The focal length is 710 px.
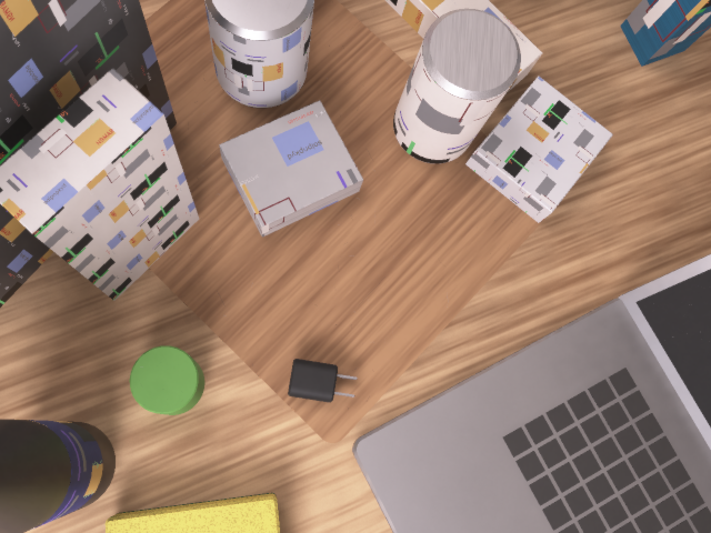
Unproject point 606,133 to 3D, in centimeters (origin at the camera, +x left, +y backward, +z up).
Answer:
(-19.8, -56.4, 10.5)

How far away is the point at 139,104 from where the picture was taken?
1.179 feet

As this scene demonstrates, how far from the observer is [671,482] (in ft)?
1.73

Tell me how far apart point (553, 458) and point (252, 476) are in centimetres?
21.9

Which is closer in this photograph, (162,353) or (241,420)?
(162,353)

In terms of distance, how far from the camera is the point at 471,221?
1.860 feet

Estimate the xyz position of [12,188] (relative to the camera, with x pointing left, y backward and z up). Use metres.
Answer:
(0.167, -0.342, 0.038)

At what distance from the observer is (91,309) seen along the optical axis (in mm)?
518

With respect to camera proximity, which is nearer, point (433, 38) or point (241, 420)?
point (433, 38)

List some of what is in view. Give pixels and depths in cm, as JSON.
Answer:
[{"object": "cylinder", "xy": [167, 381], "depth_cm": 46.6}, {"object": "box", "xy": [539, 150], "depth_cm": 55.5}, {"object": "can", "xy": [260, 48], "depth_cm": 47.4}, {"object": "plug", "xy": [314, 381], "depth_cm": 50.6}]

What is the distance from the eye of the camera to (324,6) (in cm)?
59.5

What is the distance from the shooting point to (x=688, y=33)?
581mm

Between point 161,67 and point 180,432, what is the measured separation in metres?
0.29

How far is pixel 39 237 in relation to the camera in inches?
13.69

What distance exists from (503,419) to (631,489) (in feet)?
0.34

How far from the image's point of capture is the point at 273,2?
467 millimetres

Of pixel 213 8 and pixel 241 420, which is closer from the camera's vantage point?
pixel 213 8

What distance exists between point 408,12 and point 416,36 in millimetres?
20
